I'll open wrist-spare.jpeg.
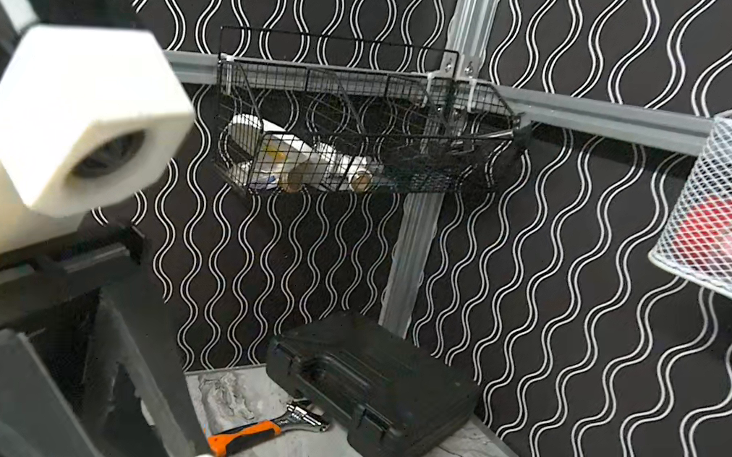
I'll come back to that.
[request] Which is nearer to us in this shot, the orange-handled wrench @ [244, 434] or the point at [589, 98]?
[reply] the orange-handled wrench @ [244, 434]
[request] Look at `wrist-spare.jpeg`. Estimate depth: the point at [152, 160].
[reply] 0.094 metres
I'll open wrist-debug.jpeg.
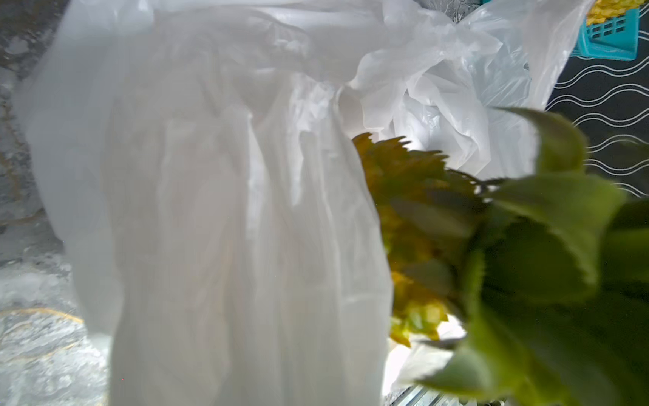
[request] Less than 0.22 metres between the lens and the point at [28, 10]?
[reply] yes
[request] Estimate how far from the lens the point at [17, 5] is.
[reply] 0.103 metres
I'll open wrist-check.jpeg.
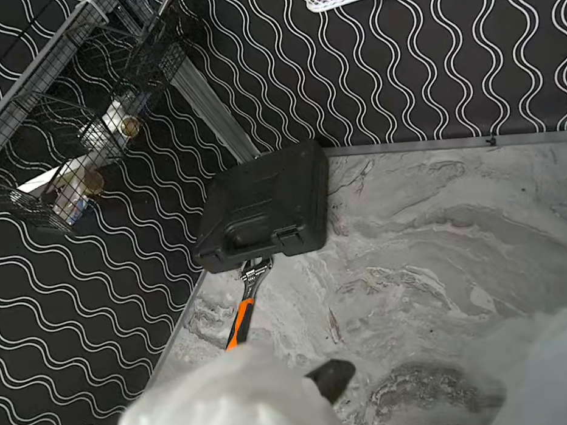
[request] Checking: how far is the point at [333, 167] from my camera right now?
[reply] 0.745 metres
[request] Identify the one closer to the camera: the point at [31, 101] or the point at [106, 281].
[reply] the point at [31, 101]
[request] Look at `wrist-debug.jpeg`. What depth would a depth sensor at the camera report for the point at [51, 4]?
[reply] 0.109 metres
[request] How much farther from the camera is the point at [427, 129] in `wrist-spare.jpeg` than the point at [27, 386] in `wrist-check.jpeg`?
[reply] 0.214 metres
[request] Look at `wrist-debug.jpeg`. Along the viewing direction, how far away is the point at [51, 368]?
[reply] 0.127 metres
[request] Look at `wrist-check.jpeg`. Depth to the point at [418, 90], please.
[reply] 0.623 metres
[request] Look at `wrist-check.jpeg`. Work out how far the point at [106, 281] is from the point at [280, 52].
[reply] 0.456 metres
